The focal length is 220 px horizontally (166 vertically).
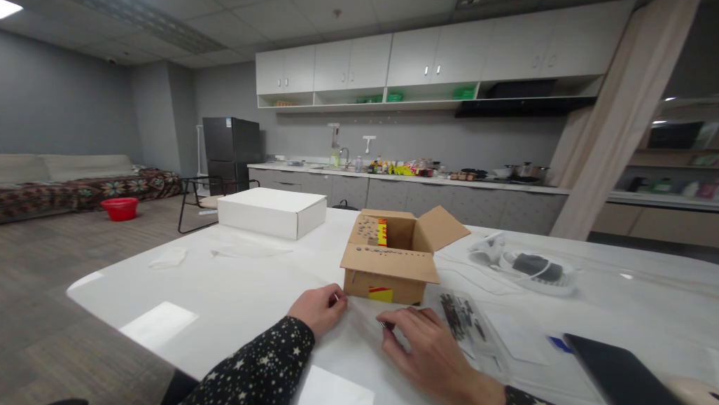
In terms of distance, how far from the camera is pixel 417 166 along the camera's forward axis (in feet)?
8.310

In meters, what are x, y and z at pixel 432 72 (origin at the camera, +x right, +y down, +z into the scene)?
(0.655, -1.582, 1.994)

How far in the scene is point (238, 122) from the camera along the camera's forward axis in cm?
251.3

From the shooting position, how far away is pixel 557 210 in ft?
7.701

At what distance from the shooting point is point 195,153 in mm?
3487

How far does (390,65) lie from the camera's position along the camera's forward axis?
2.042 m

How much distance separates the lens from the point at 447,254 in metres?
0.719

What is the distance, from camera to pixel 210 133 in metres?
2.714

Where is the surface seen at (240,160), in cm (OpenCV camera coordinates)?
(-156.1, -73.6, 265.9)

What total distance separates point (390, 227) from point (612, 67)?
7.809 ft

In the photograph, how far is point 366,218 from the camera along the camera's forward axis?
0.598m

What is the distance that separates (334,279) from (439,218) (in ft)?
1.038

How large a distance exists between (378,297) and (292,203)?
0.438 metres

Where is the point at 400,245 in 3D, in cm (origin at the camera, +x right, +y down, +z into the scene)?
(10.9, 15.5, 65.3)

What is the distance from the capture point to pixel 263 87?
8.121ft

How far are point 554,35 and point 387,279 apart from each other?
8.499 ft
